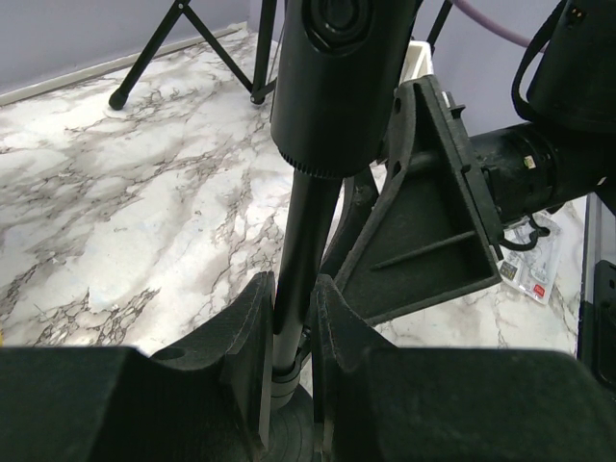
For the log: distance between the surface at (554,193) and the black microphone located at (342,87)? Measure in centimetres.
20 centimetres or so.
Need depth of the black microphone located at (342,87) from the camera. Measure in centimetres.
I'd estimate 6 centimetres.
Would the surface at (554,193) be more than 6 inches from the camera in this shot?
Yes
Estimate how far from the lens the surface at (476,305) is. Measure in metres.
0.41 metres.
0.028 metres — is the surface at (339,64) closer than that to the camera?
No
